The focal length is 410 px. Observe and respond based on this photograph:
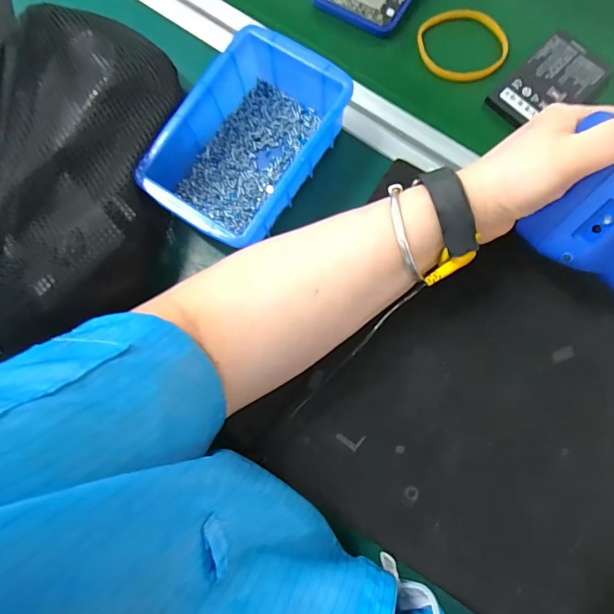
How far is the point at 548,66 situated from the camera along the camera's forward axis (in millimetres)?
337

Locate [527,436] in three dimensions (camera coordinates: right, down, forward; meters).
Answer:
(0.158, 0.093, 0.294)

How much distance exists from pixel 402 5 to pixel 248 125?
0.561ft

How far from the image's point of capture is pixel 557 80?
335mm

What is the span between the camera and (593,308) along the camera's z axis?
29.5cm

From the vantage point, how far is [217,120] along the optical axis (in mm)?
329

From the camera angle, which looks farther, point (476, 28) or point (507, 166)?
point (476, 28)

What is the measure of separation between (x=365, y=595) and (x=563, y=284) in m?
0.244

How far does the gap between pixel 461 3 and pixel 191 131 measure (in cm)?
26.4

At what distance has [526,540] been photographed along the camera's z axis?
0.915ft

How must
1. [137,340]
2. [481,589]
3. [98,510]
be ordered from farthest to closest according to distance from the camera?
1. [481,589]
2. [137,340]
3. [98,510]

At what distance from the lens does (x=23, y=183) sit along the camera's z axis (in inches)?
10.90

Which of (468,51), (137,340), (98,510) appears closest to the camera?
(98,510)

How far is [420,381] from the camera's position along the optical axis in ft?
0.991

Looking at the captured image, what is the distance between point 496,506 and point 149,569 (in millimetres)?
237

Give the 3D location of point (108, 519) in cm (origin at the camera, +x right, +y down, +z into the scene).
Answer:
(-6.6, 7.1, 13.7)

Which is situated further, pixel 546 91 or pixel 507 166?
pixel 546 91

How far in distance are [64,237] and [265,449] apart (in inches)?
7.96

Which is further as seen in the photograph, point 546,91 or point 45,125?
point 546,91

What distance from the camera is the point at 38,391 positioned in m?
0.161

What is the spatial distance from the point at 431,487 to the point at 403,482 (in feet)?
0.068

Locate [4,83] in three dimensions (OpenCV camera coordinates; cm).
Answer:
(-20.9, -15.4, 28.3)

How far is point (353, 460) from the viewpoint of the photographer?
0.291 metres
